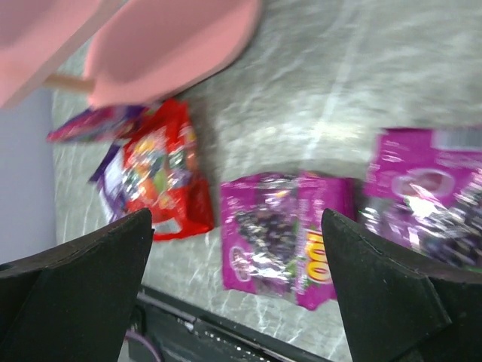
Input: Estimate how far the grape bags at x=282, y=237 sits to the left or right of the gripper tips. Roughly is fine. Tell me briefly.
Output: 42mm to the right, more or less.
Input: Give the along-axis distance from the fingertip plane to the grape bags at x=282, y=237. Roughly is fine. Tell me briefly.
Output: Roughly 67mm.
